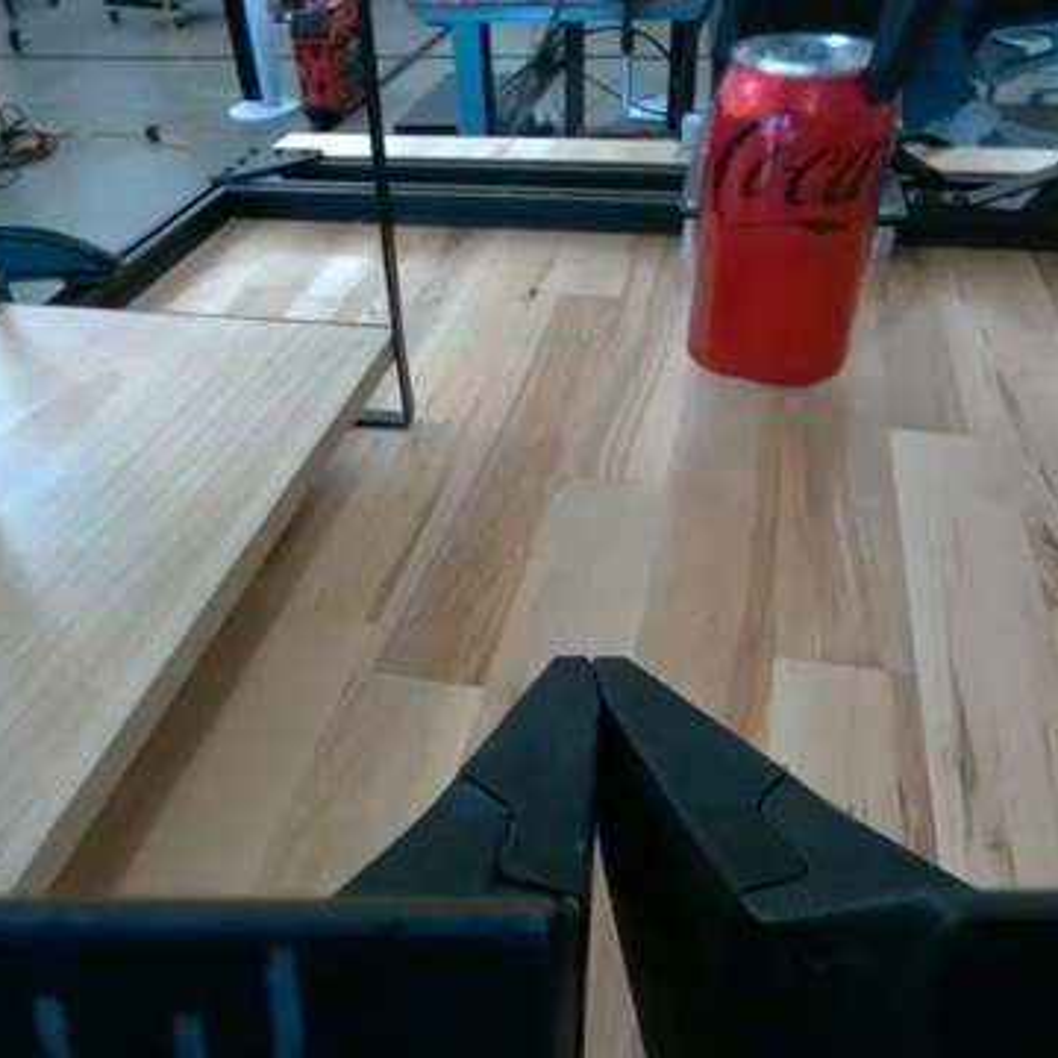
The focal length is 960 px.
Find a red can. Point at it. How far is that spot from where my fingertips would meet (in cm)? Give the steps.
Where the fingertips would meet: at (597, 704), depth ≈ 11.0 cm
Red can: at (800, 133), depth ≈ 32.2 cm
Forward = object depth − fingertip depth = 32.2 − 11.0 = 21.2 cm
Right of the fingertips ≈ 8.9 cm
Down from the fingertips ≈ -15.7 cm
Distance = √(forward² + right² + down²) = √(21.2² + 8.9² + (-15.7)²) = 27.8 cm
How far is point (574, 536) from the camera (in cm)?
35.8
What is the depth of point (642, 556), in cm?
34.7
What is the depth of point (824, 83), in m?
0.31
